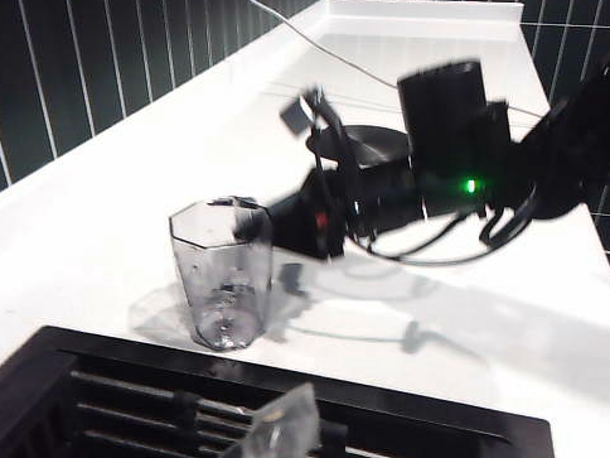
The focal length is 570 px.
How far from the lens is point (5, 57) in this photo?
1.866 ft

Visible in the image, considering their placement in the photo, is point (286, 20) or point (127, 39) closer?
point (127, 39)

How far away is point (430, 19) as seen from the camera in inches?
70.97

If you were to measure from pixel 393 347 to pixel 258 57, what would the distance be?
935 millimetres

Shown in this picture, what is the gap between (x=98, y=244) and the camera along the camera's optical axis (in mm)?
607

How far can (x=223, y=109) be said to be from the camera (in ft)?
3.39

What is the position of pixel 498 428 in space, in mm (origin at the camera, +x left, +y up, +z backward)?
(-130, -134, -385)

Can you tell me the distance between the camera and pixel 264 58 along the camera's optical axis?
1281 mm

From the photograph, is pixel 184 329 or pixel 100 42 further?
pixel 100 42

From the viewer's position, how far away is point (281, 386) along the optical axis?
1.366ft

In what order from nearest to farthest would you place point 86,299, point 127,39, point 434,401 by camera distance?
point 434,401, point 86,299, point 127,39

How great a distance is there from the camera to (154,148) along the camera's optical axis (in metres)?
0.84

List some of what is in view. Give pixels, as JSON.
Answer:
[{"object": "thin cable", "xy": [309, 38]}, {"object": "clear faceted mug", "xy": [223, 271]}]

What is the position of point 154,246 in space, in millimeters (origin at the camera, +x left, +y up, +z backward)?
(160, -19, -603)

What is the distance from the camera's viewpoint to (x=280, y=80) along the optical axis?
3.998ft

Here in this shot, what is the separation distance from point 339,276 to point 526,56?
1.07m

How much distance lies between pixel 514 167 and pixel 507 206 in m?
0.03

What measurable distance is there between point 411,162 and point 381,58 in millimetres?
1003
